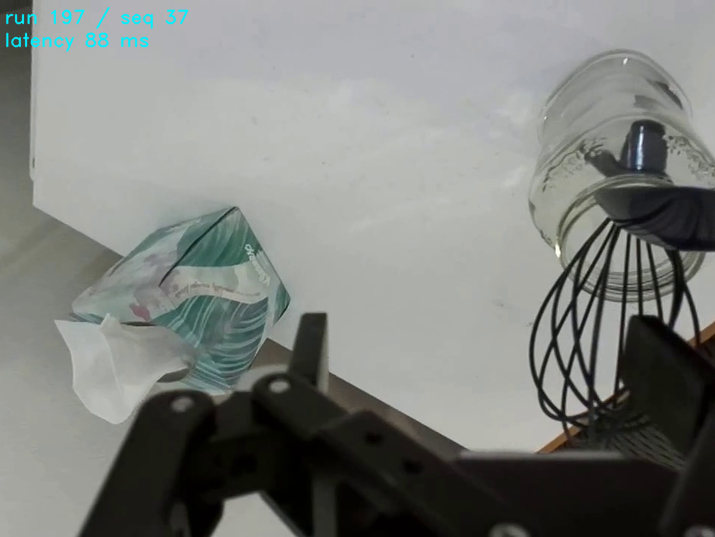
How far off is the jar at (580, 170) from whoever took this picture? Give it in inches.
approximately 10.0 inches
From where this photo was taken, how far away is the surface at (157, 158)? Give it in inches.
approximately 20.8 inches
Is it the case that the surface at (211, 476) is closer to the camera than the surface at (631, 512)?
no
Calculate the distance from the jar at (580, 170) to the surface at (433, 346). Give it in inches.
approximately 12.7 inches
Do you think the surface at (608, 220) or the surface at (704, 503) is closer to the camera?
the surface at (704, 503)
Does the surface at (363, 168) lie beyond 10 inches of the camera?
yes
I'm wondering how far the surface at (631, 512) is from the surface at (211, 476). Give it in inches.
approximately 3.0 inches
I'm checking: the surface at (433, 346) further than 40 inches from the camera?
no
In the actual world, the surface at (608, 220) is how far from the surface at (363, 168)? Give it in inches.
approximately 10.4 inches
